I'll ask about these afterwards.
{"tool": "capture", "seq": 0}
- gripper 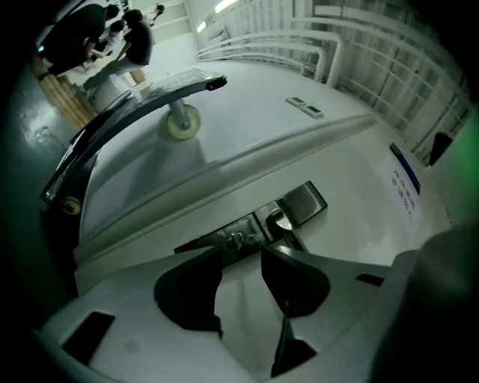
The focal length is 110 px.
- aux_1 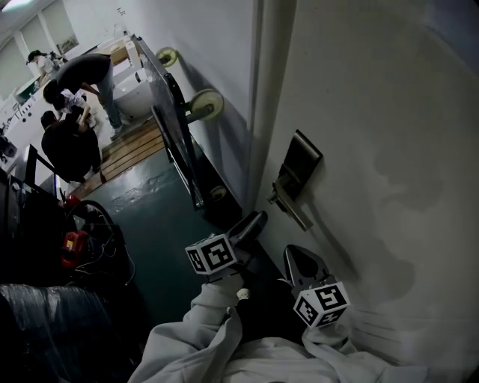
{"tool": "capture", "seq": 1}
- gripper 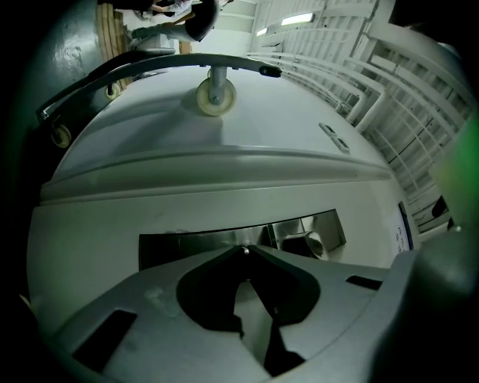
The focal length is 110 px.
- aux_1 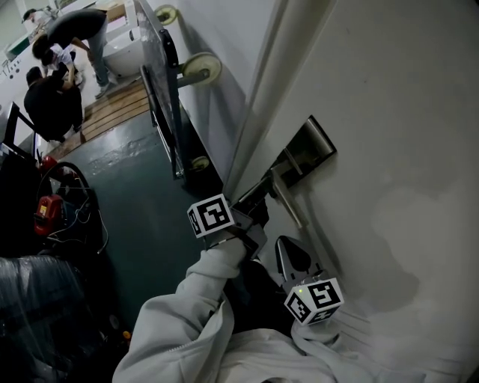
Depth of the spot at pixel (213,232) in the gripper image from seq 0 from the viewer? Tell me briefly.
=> 0.196 m or so.
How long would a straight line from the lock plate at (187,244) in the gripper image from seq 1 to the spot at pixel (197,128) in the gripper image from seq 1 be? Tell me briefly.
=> Close to 0.300 m.
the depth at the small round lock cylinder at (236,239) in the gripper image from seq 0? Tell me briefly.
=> Its depth is about 0.187 m.
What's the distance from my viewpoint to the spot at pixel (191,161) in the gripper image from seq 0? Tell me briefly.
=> Roughly 0.332 m.
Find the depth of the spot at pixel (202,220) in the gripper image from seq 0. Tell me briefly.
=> Roughly 0.218 m.
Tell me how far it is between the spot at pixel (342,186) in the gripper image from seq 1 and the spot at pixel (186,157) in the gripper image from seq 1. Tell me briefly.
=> Somewhere around 0.354 m.
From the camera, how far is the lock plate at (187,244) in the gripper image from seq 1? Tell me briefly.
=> 0.116 m, roughly.
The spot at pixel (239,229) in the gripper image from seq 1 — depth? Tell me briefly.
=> The depth is 0.133 m.
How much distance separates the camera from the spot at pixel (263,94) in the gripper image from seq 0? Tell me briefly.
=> Roughly 0.520 m from the viewpoint.
